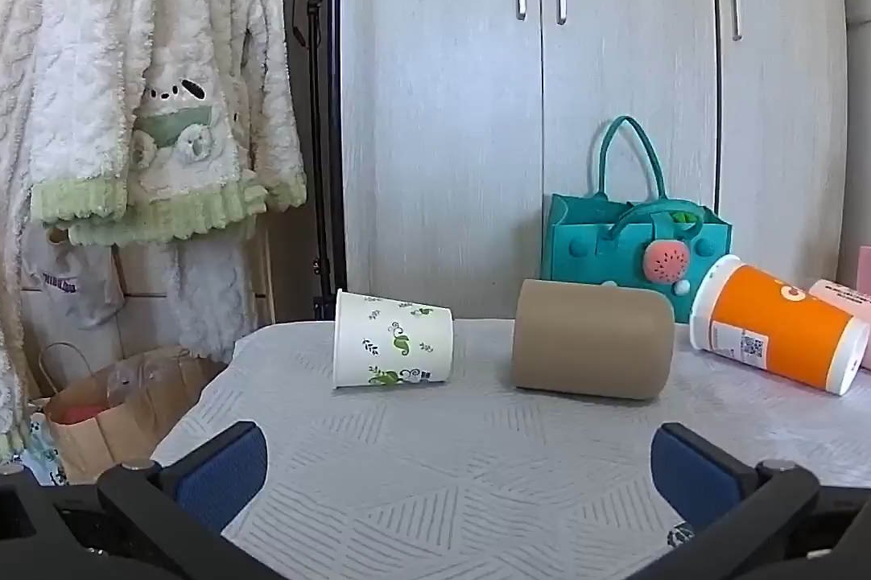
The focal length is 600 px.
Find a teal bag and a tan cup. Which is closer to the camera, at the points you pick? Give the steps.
Teal bag: pixel (595, 239), depth: about 86.3 cm
Tan cup: pixel (604, 340), depth: about 37.6 cm
Comparison: 37.6 < 86.3
Closer: tan cup
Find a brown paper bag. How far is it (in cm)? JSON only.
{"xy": [125, 431], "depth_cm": 84.8}
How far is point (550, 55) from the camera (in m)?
0.982
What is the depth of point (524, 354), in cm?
38.7
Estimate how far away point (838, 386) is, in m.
0.372
